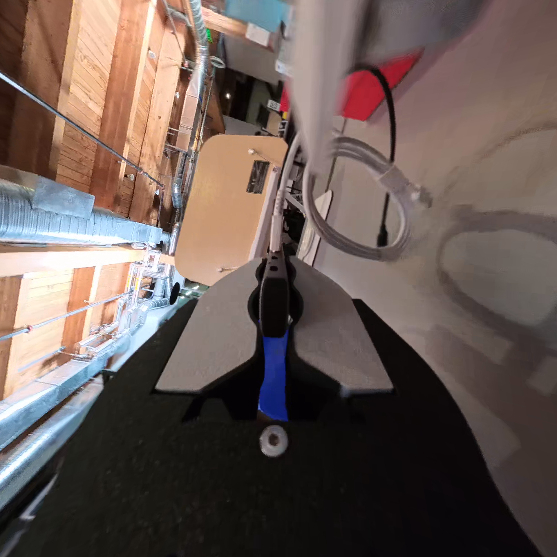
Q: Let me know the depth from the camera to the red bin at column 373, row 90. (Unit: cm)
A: That's 34.0 centimetres.
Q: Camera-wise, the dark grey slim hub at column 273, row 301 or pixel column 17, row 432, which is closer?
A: That would be the dark grey slim hub at column 273, row 301.
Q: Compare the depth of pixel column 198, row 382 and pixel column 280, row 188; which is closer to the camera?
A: The closer one is pixel column 198, row 382.
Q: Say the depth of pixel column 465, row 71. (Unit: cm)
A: Pixel column 465, row 71 sits about 19.9 centimetres away.
